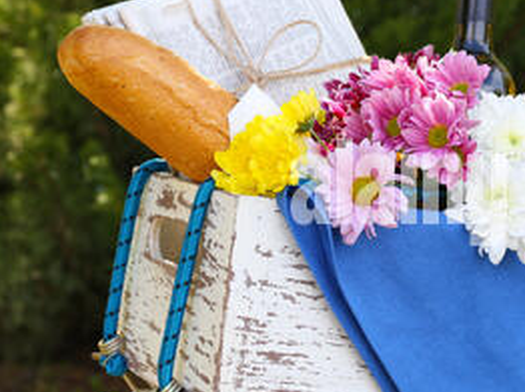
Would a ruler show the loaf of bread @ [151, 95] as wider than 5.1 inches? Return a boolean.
false

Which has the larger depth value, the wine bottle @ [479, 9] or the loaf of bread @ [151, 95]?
the wine bottle

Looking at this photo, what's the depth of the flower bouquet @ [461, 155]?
37.7 inches

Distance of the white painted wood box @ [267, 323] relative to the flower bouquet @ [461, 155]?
7.4 inches

